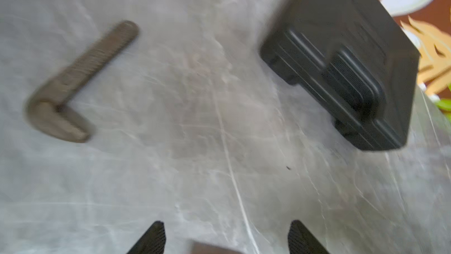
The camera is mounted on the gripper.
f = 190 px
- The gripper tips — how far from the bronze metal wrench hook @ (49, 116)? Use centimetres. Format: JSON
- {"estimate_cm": 16.4}
